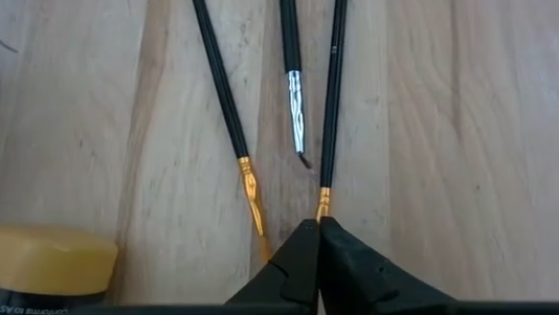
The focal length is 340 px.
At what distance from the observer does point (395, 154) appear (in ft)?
0.389

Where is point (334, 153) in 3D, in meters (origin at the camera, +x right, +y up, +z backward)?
(0.019, 0.001, -0.118)

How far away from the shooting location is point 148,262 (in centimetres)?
11.5

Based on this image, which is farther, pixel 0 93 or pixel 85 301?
pixel 0 93

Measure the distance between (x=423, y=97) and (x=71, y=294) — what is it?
5.06 inches

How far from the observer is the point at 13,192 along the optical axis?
0.401 feet

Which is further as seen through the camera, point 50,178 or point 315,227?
point 50,178

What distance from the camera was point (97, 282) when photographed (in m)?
0.099

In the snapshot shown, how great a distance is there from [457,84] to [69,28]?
15.0 centimetres

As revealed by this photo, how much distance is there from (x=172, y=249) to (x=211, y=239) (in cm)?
1.4

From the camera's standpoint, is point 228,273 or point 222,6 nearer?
point 228,273

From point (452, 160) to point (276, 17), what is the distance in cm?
8.4

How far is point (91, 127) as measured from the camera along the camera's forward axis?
0.126 metres

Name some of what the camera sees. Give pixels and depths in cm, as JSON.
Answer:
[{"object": "yellow-capped pot", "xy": [35, 277], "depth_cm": 8.7}]

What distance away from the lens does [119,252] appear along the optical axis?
11.6 centimetres

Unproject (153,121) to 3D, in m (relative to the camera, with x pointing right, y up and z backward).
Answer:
(-0.046, 0.013, -0.126)

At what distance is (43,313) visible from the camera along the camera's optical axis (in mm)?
88

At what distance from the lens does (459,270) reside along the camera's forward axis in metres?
0.109
